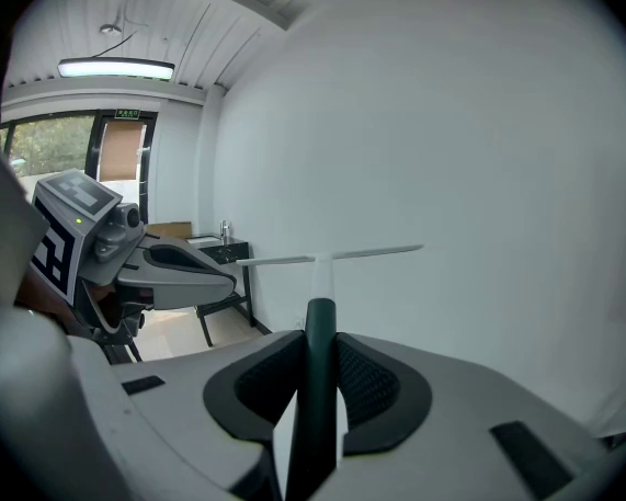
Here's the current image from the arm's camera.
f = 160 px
How far away from the viewer does the handle at (321, 338) sit in cm? Return JSON.

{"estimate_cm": 10.0}

How far away from the viewer does the spot at pixel (456, 227) sit in cm? Return JSON.

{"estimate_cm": 44.5}

How far away from the viewer does the spot at pixel (311, 141) sit in cm? Return JSON.

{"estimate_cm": 81.7}

How far away from the viewer does the spot at pixel (227, 194) sit in cm? Return JSON.

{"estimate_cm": 167.6}

How far away from the viewer does the spot at pixel (433, 189) sit in cm? Return JSON.

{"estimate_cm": 47.9}

